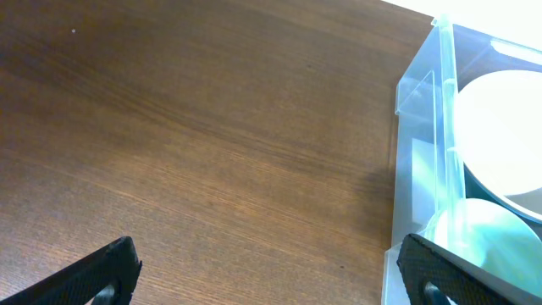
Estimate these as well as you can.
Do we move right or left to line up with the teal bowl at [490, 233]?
Right
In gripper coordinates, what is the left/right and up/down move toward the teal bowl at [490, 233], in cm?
Right 24 centimeters; down 14 centimeters
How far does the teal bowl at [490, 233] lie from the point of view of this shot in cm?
30 centimeters
